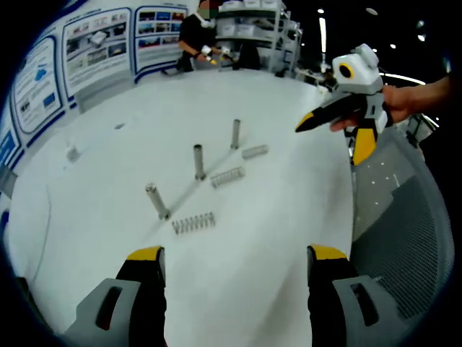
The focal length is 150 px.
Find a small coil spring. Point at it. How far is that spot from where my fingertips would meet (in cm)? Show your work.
Where the fingertips would meet: at (237, 248), depth ≈ 11.6 cm
Small coil spring: at (219, 180), depth ≈ 22.1 cm
Forward = object depth - fingertip depth = 22.1 - 11.6 = 10.5 cm
Right of the fingertips ≈ -2.4 cm
Down from the fingertips ≈ -5.4 cm
Total distance = √(forward² + right² + down²) = √(10.5² + (-2.4)² + (-5.4)²) = 12.0 cm
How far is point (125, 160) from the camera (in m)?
0.243
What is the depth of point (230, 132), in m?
0.328
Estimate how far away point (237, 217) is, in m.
0.188
